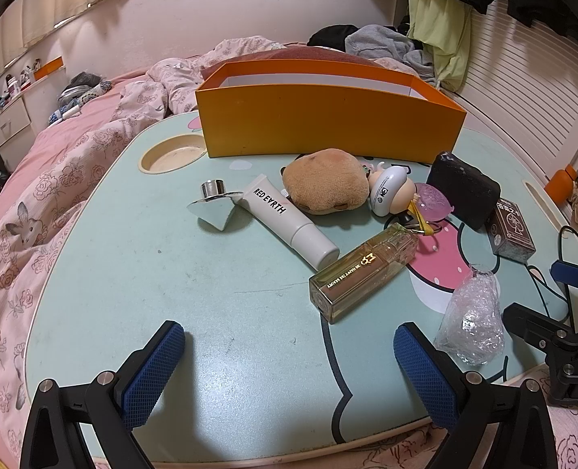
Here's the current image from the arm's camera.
Tell me the distance from the camera to the spot at (307,153). A rough figure will do.
0.21 metres

As seen in the photo, which lies farther from the camera: the spot at (353,83) or the spot at (429,394)?
the spot at (353,83)

Give me the range from the camera to the spot at (419,163). A rough figure will do.
0.21 metres

What depth does the camera see the spot at (196,436) at? A rough figure will do.
0.07 metres

please estimate depth for the spot at (260,275)
A rough figure will do.
0.13 metres

depth of the spot at (337,444)
A rough figure will do.
0.07 metres

Estimate the distance that separates the spot at (353,83) and the spot at (260,275). A rough figure will do.
0.26 metres

